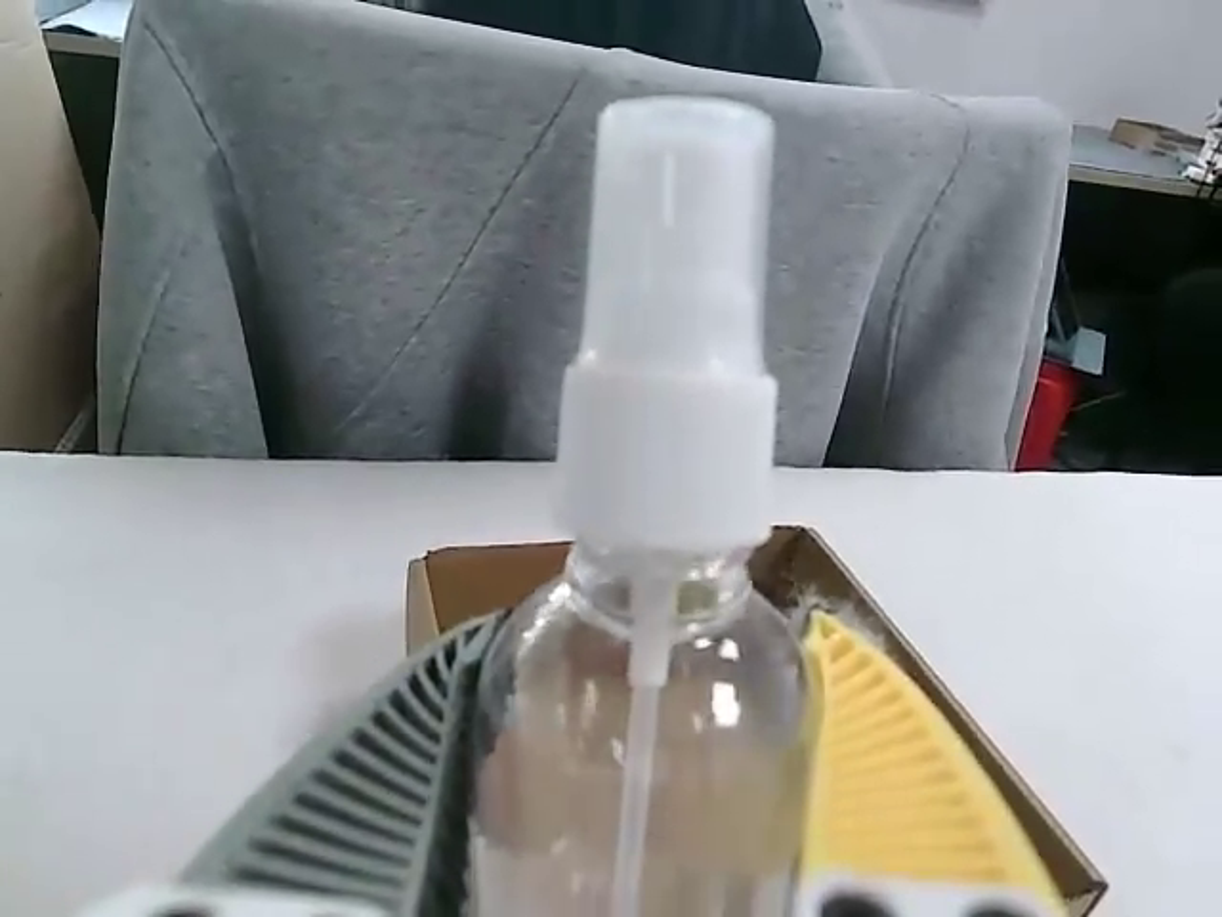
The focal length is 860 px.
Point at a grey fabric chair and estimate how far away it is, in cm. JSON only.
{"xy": [380, 251], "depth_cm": 42.0}
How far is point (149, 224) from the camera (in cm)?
40.3
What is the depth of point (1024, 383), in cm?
53.3
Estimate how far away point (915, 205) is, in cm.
46.2
